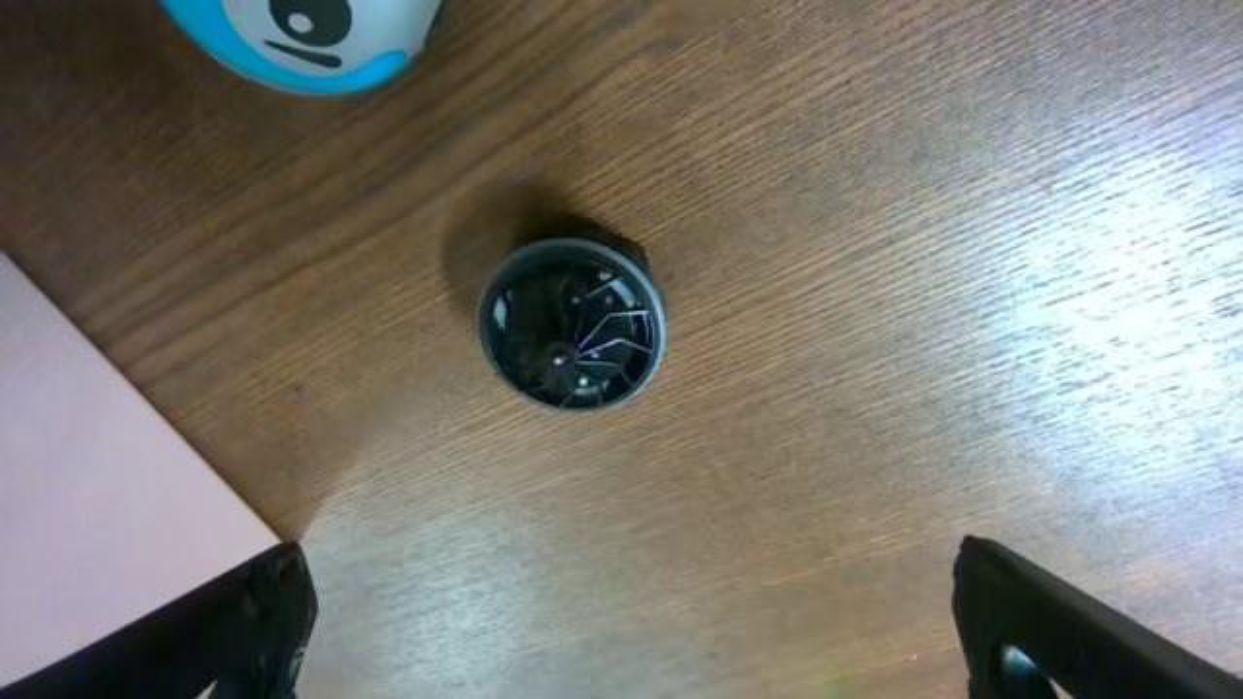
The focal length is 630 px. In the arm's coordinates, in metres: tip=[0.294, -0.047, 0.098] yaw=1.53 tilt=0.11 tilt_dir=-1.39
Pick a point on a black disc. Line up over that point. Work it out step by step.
Black disc: pixel (573, 325)
Going straight down, the gripper lands at: (650, 338)
Gap right in the picture ≈ -0.020 m
Gap up in the picture ≈ 0.004 m
Picture right, in the arm's axes = (cos(yaw), sin(yaw)) = (cos(1.53), sin(1.53)) = (0.041, 0.999)
Picture up, in the arm's axes = (-sin(yaw), cos(yaw)) = (-0.999, 0.041)
Move = gap right · picture right + gap up · picture up = -0.020 · (0.041, 0.999) + 0.004 · (-0.999, 0.041) = (-0.005, -0.020) m
Goal = tip + move = (0.294, -0.047) + (-0.005, -0.020) = (0.289, -0.067) m
Length of the move = √((-0.005)² + (-0.020)²) = 0.021 m
Lined up before the move (within 0.02 m)? 0.021 ≥ 0.02, so no
